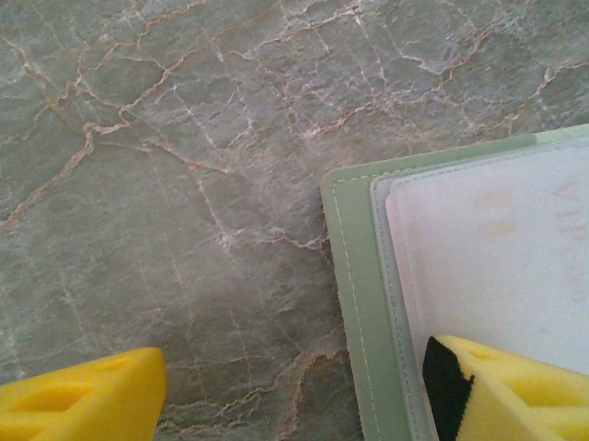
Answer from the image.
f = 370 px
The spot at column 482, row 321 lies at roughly 0.10 metres from the camera.
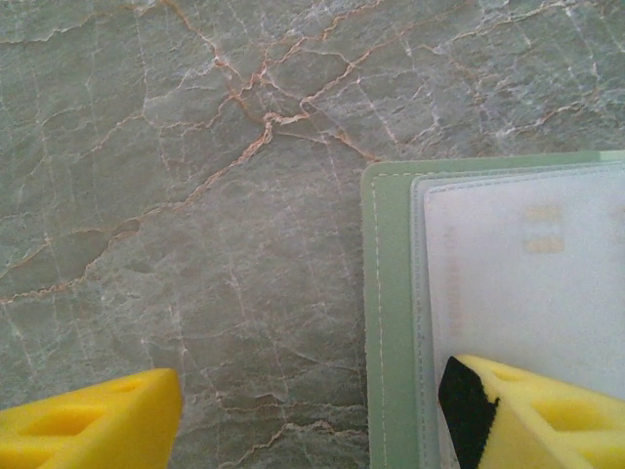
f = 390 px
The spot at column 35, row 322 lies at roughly 0.13 metres from the camera.
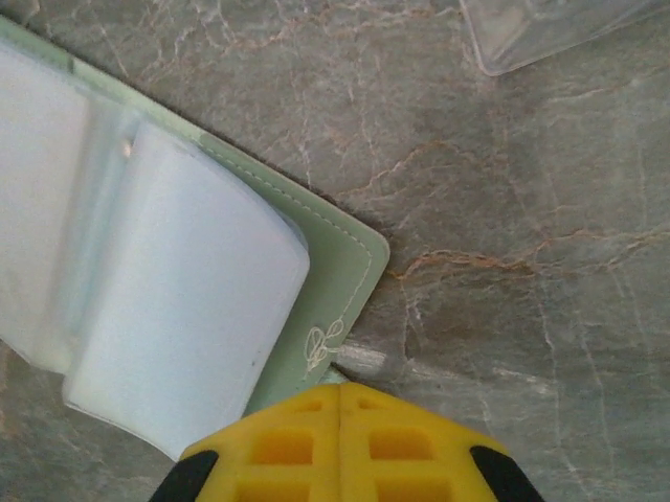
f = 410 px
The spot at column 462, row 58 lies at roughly 0.09 metres from the camera.
